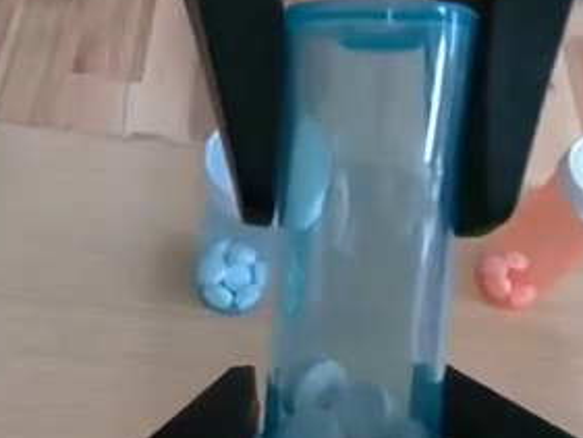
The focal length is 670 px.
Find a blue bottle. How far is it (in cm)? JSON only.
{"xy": [359, 237], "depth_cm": 8.1}
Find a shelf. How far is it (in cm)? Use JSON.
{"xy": [25, 320], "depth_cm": 18.9}
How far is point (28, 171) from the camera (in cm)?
21.2
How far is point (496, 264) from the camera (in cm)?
21.8
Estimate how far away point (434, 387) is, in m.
0.086
